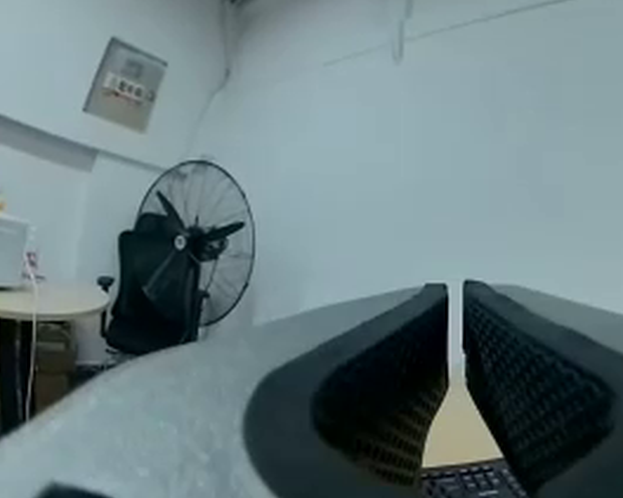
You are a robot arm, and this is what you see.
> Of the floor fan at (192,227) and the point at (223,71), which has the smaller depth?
The floor fan at (192,227) sits closer.
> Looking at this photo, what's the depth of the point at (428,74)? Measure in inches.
The camera is 53.5in from the point at (428,74).
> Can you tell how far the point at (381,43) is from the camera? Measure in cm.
Somewhere near 156.9cm.
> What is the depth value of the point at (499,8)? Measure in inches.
I'd say 43.3in.
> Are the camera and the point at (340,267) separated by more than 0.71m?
yes
